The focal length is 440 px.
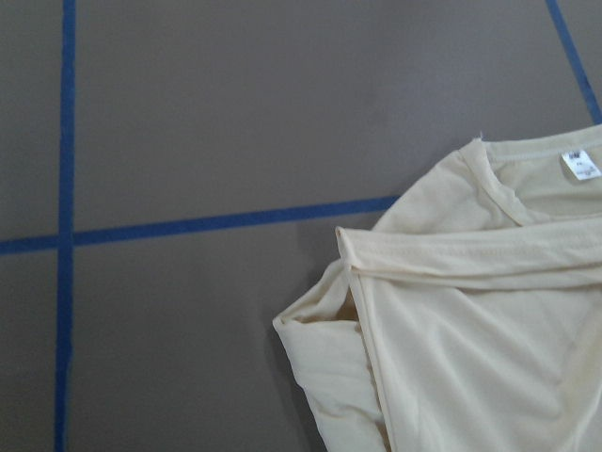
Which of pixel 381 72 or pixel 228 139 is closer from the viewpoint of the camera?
pixel 228 139

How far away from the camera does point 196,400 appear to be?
266 millimetres

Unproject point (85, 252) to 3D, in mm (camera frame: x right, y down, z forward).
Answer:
(-142, 16, 287)

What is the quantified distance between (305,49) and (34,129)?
208mm

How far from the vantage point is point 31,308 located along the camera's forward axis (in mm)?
276

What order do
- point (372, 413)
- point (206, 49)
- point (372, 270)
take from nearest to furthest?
1. point (372, 413)
2. point (372, 270)
3. point (206, 49)

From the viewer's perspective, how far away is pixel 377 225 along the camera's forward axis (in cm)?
29.3

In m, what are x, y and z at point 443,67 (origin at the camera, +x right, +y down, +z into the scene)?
(0.112, -0.127, 0.345)

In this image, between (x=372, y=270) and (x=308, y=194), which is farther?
(x=308, y=194)

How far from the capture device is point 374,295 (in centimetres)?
27.1

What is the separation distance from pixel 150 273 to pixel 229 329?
0.064 metres

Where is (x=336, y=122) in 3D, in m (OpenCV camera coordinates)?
(0.026, -0.079, 0.325)

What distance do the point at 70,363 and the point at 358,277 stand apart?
0.186m

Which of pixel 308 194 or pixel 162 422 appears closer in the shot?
pixel 162 422

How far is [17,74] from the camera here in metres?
0.322

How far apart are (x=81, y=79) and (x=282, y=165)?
0.164 meters

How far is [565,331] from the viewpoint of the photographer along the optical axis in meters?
0.282

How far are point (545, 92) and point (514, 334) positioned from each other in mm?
195

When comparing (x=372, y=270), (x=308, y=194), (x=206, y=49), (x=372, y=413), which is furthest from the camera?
(x=206, y=49)

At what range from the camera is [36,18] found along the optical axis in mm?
337

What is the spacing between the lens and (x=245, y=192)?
30.6 centimetres

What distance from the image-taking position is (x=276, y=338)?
0.279m

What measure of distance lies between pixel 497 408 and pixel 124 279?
0.806ft
